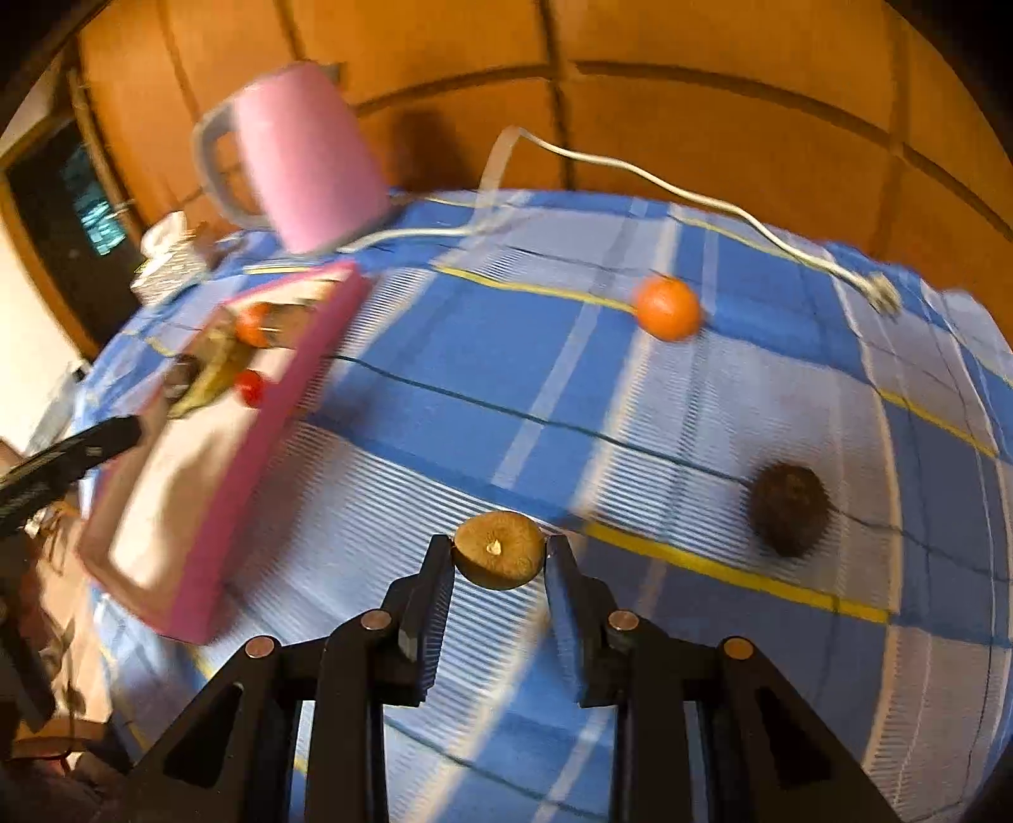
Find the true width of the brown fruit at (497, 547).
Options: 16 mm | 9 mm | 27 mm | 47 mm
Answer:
27 mm
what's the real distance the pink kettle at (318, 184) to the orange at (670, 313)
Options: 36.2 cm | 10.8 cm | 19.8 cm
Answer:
36.2 cm
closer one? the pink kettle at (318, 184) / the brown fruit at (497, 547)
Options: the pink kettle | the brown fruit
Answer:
the brown fruit
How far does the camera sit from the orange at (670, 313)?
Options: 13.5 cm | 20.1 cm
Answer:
20.1 cm
